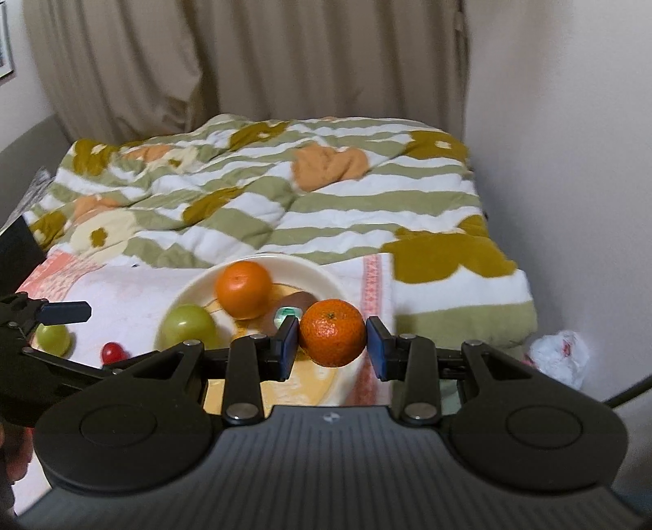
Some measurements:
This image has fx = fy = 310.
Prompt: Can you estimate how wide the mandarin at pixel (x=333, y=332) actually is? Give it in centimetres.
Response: Around 2.9 cm.

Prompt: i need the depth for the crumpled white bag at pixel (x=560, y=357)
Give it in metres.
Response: Around 0.456 m.

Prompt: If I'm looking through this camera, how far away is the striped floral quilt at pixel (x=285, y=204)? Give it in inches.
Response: Around 29.9 in.

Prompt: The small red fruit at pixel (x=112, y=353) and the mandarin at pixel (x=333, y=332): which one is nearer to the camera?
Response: The mandarin.

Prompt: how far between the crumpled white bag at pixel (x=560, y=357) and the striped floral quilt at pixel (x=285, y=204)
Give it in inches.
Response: Around 28.8 in.

